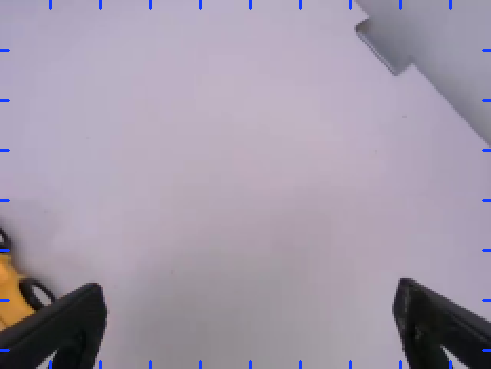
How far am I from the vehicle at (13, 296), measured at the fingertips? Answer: roughly 13.7 cm
